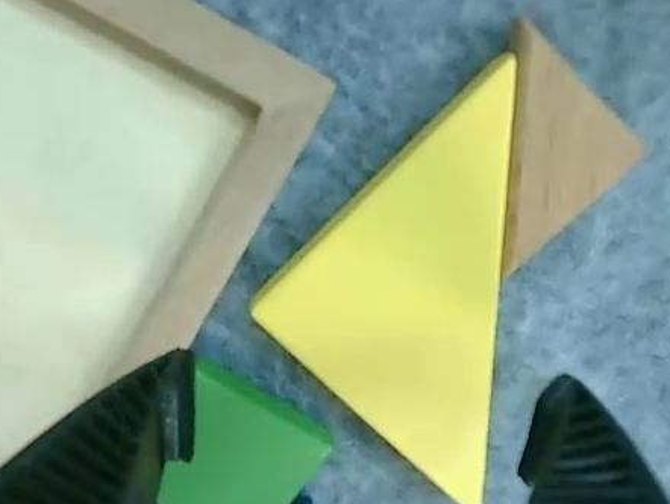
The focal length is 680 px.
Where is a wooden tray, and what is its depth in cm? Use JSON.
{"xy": [12, 157], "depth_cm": 13.2}
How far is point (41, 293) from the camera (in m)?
0.141
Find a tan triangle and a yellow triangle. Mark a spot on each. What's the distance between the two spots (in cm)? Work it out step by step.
Tan triangle: at (575, 149), depth ≈ 12.4 cm
Yellow triangle: at (382, 305), depth ≈ 13.4 cm
Offset in the image plane ≈ 4.4 cm
Depth offset = 13.4 - 12.4 = 1.0 cm
Total distance = sqrt(offset in the image plane^2 + depth offset^2) = sqrt(4.4^2 + 1.0^2) = 4.5 cm
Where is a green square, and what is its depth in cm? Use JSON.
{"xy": [261, 450], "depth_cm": 14.5}
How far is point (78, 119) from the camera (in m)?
0.129
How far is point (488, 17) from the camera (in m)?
0.125
